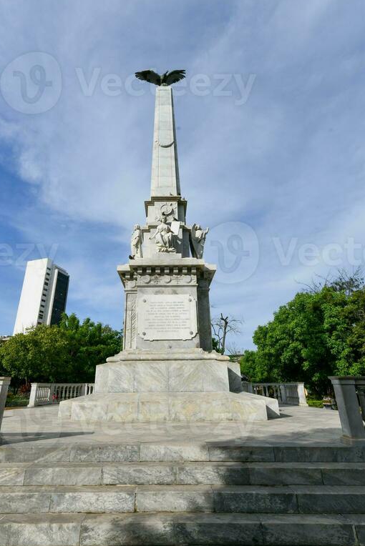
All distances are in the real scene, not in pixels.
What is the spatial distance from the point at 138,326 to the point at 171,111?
39.7 ft

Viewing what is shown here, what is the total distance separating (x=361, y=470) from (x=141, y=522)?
3.62 m

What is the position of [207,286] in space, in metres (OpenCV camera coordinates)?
(0.98, 0.53, 12.40)

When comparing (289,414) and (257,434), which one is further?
(289,414)

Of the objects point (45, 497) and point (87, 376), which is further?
point (87, 376)

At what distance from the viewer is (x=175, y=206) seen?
46.2 feet

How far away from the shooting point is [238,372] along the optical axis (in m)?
11.0

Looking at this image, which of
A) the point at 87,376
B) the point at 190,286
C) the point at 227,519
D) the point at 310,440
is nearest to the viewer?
the point at 227,519

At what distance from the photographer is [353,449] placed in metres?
5.79

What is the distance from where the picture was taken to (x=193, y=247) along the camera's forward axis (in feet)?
44.5

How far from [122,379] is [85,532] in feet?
18.1

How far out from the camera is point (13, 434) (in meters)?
6.83

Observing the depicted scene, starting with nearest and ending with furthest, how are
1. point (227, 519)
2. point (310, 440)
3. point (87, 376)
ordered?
point (227, 519)
point (310, 440)
point (87, 376)

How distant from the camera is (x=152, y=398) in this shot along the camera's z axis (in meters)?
8.95

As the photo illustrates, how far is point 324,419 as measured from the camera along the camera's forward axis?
1076 cm

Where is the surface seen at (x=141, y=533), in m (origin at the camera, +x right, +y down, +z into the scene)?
(-0.56, 3.45, 4.16)

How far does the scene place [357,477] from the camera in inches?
207

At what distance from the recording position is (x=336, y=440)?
6439 mm

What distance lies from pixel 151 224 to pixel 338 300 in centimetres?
2496

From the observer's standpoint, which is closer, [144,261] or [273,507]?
[273,507]

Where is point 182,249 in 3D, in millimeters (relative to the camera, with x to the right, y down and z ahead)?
(-53, -1020, 13071)

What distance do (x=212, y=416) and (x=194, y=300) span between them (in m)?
3.88

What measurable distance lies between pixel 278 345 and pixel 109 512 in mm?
27905
